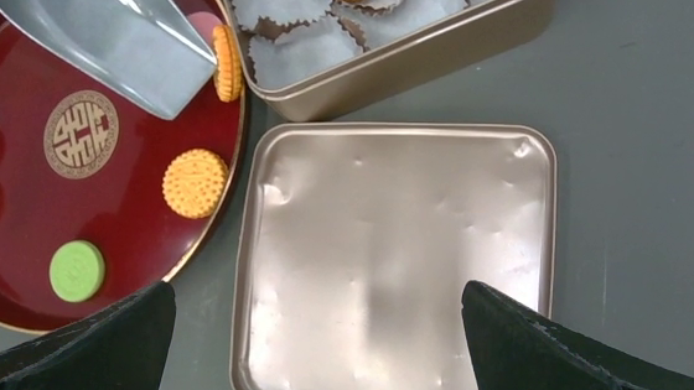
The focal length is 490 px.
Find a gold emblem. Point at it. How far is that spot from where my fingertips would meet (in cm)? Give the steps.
Where the fingertips would meet: at (317, 292), depth ~ 14.9 cm
Gold emblem: at (79, 136), depth ~ 37.6 cm
Ahead = object depth - fingertip depth = 37.6 - 14.9 = 22.7 cm
Right of the fingertips ~ -19.1 cm
Down from the fingertips ~ -9.1 cm
Straight-line distance = sqrt(ahead**2 + right**2 + down**2) = sqrt(22.7**2 + (-19.1)**2 + (-9.1)**2) = 31.0 cm
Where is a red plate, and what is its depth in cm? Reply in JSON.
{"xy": [77, 161], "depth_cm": 37.4}
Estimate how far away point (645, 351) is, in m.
0.259
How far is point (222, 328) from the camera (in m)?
0.329
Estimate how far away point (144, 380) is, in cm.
12.2
